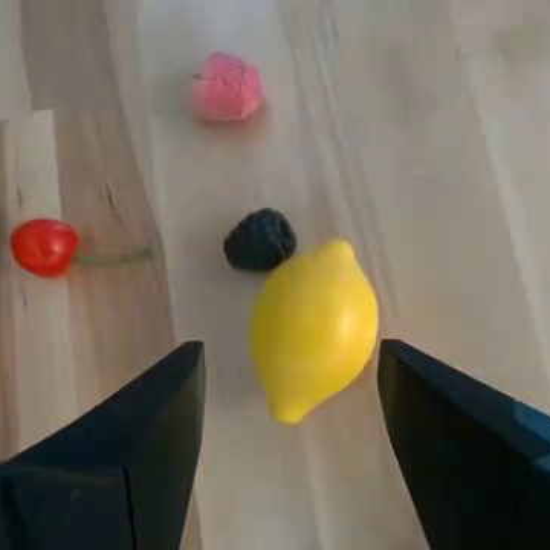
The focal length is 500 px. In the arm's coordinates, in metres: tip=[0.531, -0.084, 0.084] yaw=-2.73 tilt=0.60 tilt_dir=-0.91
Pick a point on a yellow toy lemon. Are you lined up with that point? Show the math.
Yellow toy lemon: pixel (313, 321)
Going straight down, the gripper lands at: (309, 367)
Offset right in the image ≈ 0.002 m
Offset up in the image ≈ 0.014 m
Image right, in the arm's axes = (cos(yaw), sin(yaw)) = (cos(-2.73), sin(-2.73)) = (-0.916, -0.400)
Image up, in the arm's axes = (-sin(yaw), cos(yaw)) = (0.400, -0.916)
Move = offset right × image right + offset up × image up = 0.002 × (-0.916, -0.400) + 0.014 × (0.400, -0.916) = (0.004, -0.014) m
Target = tip + move = (0.531, -0.084) + (0.004, -0.014) = (0.535, -0.098) m
Length of the move = √(0.004² + (-0.014)²) = 0.015 m
Lined up (within 0.02 m)? 0.015 < 0.02, so yes
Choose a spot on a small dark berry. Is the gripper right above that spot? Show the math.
Small dark berry: pixel (260, 242)
Going straight down, the gripper lands at: (309, 367)
Offset right in the image ≈ -0.017 m
Offset up in the image ≈ 0.046 m
Image right, in the arm's axes = (cos(yaw), sin(yaw)) = (cos(-2.73), sin(-2.73)) = (-0.916, -0.400)
Image up, in the arm's axes = (-sin(yaw), cos(yaw)) = (0.400, -0.916)
Move = offset right × image right + offset up × image up = -0.017 × (-0.916, -0.400) + 0.046 × (0.400, -0.916) = (0.034, -0.035) m
Target = tip + move = (0.531, -0.084) + (0.034, -0.035) = (0.565, -0.119) m
Length of the move = √(0.034² + (-0.035)²) = 0.049 m
Lined up (within 0.02 m)? 0.049 ≥ 0.02, so no
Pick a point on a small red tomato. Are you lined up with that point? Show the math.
Small red tomato: pixel (43, 237)
Going straight down, the gripper lands at: (309, 367)
Offset right in the image ≈ -0.102 m
Offset up in the image ≈ 0.050 m
Image right, in the arm's axes = (cos(yaw), sin(yaw)) = (cos(-2.73), sin(-2.73)) = (-0.916, -0.400)
Image up, in the arm's axes = (-sin(yaw), cos(yaw)) = (0.400, -0.916)
Move = offset right × image right + offset up × image up = -0.102 × (-0.916, -0.400) + 0.050 × (0.400, -0.916) = (0.113, -0.005) m
Target = tip + move = (0.531, -0.084) + (0.113, -0.005) = (0.644, -0.089) m
Length of the move = √(0.113² + (-0.005)²) = 0.113 m
Lined up (within 0.02 m)? 0.113 ≥ 0.02, so no
